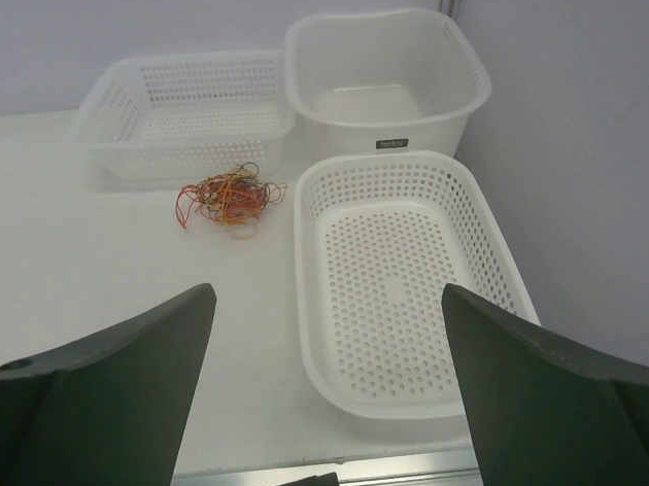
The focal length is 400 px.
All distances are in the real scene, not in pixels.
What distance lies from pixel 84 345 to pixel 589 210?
0.465m

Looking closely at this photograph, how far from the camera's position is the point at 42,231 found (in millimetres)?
625

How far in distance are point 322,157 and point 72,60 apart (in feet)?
1.788

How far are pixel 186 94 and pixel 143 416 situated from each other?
0.802m

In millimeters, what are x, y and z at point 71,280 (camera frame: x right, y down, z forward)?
(-356, 53, 563)

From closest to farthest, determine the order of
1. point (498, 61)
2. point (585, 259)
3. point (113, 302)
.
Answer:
point (585, 259) → point (113, 302) → point (498, 61)

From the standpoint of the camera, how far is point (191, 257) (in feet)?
1.901

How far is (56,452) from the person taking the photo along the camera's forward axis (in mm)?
66

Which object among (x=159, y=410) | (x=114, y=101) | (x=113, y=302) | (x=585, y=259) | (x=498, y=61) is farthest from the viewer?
(x=114, y=101)

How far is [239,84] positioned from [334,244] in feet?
1.344

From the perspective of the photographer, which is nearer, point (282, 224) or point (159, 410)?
point (159, 410)

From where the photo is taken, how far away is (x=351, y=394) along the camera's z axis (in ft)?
1.455

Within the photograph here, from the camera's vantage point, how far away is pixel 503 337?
0.096 metres

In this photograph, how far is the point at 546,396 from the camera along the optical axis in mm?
77

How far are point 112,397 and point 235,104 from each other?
791mm

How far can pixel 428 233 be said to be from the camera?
579 millimetres

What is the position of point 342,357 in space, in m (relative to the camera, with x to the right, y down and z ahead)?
(0.021, 0.135, 0.471)

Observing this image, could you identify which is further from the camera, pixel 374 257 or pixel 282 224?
pixel 282 224

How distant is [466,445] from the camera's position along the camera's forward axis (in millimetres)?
412

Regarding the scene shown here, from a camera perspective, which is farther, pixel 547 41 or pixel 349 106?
pixel 349 106

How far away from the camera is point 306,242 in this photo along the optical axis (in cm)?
51.4

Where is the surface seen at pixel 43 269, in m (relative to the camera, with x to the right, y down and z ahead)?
(-0.406, 0.038, 0.579)

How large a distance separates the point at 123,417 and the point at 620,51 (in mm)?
463
